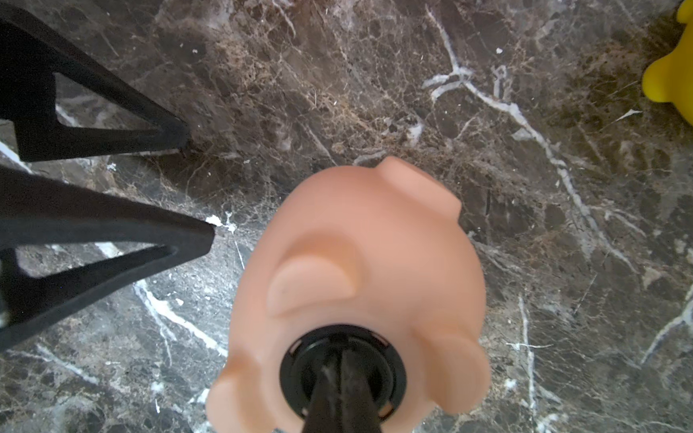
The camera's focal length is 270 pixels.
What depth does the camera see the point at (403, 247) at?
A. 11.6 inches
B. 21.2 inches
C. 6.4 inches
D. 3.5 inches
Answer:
D
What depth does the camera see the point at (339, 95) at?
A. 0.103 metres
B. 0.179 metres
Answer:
B
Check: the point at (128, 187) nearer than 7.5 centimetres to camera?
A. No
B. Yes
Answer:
A
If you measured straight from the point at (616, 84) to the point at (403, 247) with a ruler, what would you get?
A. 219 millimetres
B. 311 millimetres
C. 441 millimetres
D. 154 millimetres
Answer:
A
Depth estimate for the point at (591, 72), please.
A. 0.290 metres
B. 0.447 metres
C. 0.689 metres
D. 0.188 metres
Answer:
D
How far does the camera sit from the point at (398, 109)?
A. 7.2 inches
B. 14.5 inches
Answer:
A
